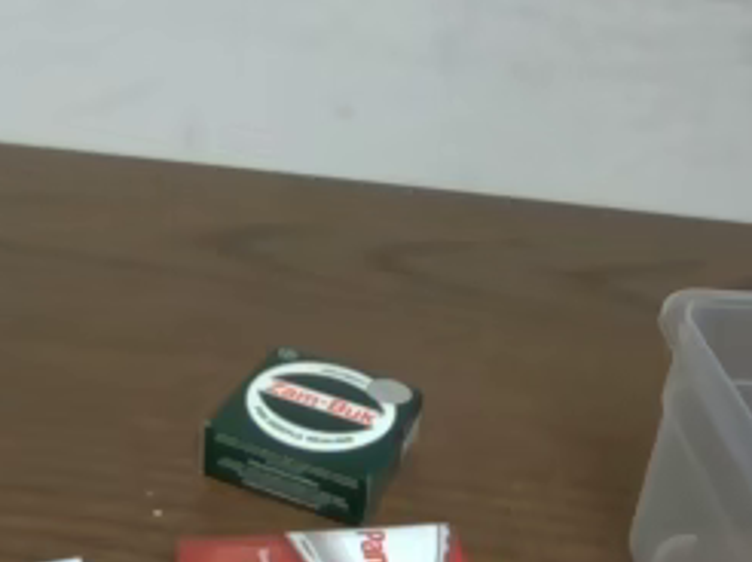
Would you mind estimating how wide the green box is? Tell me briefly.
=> The estimated width of the green box is 0.069 metres.
